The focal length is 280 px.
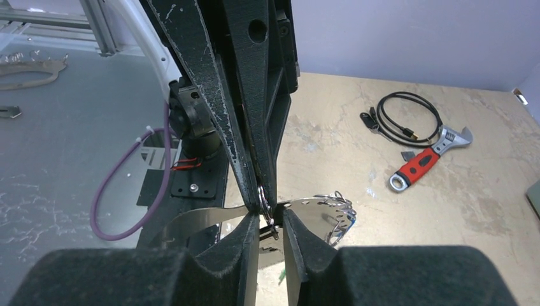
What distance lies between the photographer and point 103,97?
1.762 feet

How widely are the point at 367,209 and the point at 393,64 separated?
408 mm

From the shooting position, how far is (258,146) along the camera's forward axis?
0.430 ft

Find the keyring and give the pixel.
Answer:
[340,201]

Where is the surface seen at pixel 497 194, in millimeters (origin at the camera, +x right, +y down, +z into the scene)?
(412, 69, 506)

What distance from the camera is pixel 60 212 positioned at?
39.5cm

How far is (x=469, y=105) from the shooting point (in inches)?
25.91

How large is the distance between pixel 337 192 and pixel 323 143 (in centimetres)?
11.0

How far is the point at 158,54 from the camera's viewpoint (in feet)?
1.220

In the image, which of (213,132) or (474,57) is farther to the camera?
(474,57)

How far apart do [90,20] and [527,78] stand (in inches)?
41.54

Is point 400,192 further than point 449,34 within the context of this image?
No

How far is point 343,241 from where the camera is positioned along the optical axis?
42.1 cm

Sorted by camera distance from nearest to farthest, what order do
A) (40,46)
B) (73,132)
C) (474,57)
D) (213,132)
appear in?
(213,132)
(73,132)
(40,46)
(474,57)

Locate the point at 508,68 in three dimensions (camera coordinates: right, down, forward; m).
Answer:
(0.591, -0.223, 0.692)

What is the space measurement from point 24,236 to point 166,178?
196 millimetres

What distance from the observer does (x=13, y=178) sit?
41.8 centimetres

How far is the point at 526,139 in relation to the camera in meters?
0.608
